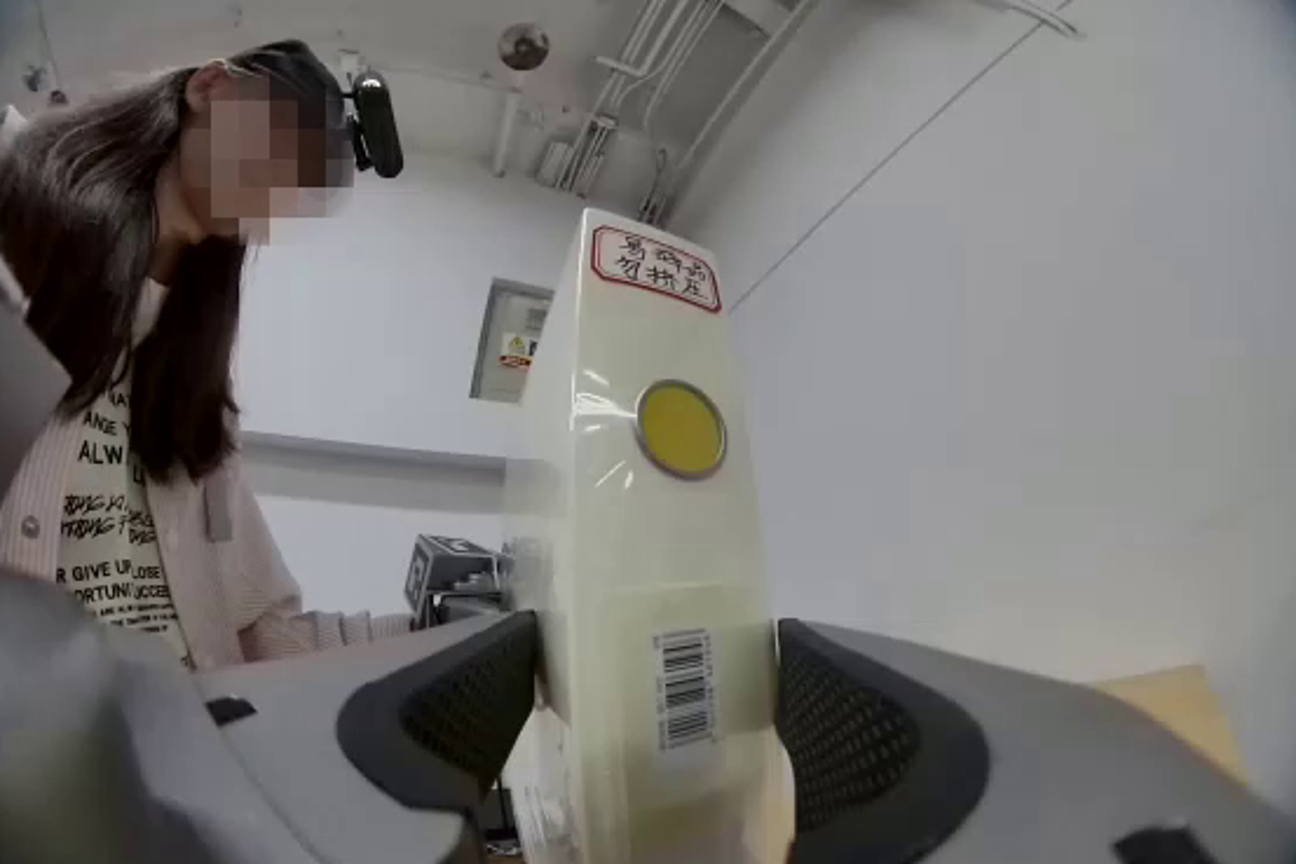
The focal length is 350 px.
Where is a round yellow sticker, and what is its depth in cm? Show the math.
Pixel: (678, 427)
Opposite edges: (681, 380), (681, 478)
Apparent size = 478 - 380 = 98 px
Real size ≈ 2.9 cm
Depth = focal length · real size / apparent size = 350 · 2.9 / 98 = 10.4 cm
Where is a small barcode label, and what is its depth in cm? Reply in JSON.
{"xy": [683, 694], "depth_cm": 8.2}
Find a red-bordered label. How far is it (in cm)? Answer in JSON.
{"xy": [659, 263], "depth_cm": 10.7}
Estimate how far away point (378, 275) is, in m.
0.982
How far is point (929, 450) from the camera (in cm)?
67.5
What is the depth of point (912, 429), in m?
0.712
